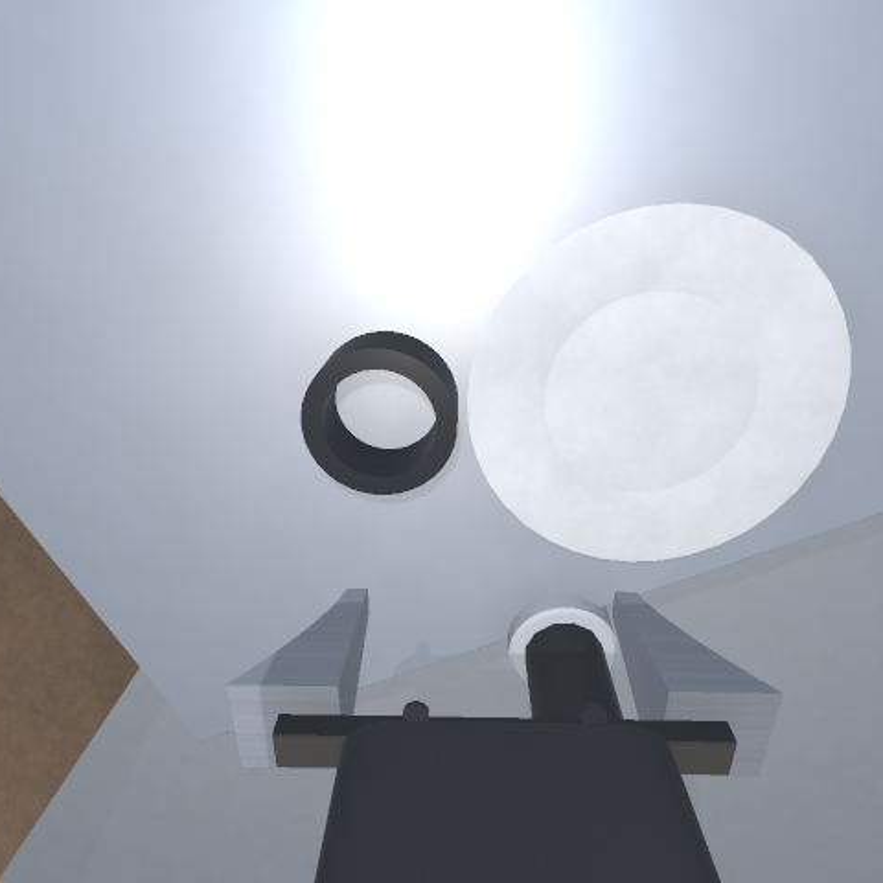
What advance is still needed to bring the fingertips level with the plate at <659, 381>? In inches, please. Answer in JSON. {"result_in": 11.2}
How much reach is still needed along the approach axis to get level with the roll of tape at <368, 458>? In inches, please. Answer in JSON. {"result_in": 10.5}
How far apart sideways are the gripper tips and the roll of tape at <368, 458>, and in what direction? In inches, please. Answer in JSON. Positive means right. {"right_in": -2.8}
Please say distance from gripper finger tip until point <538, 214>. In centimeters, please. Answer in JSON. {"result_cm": 30.4}
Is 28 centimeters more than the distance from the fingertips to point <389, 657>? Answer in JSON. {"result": false}
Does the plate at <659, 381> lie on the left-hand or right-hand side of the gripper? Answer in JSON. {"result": "right"}
